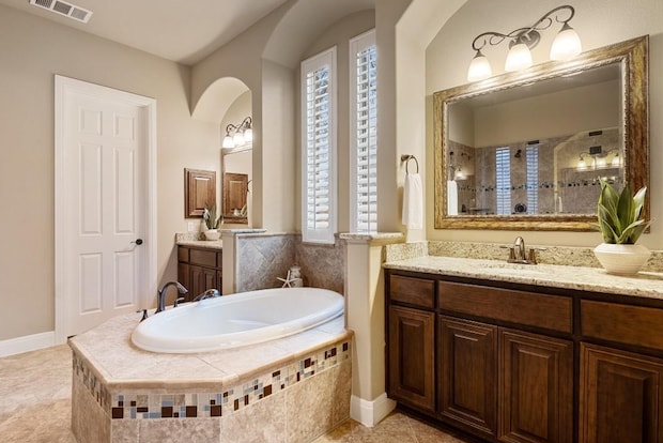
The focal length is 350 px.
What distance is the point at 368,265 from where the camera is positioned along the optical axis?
6.57 ft

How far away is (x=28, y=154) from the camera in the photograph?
3060 mm

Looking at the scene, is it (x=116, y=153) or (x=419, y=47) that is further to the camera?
(x=116, y=153)

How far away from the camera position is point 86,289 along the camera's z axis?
3425mm

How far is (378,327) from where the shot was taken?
2.07 m

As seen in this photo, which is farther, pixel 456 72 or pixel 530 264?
pixel 456 72

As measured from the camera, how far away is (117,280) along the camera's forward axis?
364cm

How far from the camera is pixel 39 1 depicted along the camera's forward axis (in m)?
2.87

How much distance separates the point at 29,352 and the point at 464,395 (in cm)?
354

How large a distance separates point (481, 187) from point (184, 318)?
84.9 inches

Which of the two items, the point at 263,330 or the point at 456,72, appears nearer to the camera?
the point at 263,330

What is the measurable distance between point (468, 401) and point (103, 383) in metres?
1.70

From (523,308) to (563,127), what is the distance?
1.11 m

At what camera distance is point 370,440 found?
1854 mm

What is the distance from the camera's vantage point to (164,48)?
12.0 feet

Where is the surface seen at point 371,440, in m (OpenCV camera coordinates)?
(0.21, 1.17, 1.85)

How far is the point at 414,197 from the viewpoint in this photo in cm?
216

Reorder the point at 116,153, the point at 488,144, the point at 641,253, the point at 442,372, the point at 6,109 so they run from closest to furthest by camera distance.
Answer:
1. the point at 641,253
2. the point at 442,372
3. the point at 488,144
4. the point at 6,109
5. the point at 116,153

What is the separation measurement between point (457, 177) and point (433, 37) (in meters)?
1.00

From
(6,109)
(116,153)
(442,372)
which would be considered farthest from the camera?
(116,153)

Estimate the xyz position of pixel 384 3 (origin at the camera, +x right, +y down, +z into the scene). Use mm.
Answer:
(346, -1417, 2249)

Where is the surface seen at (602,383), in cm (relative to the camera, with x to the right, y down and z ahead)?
(109, 65, 138)

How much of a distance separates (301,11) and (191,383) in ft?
9.41
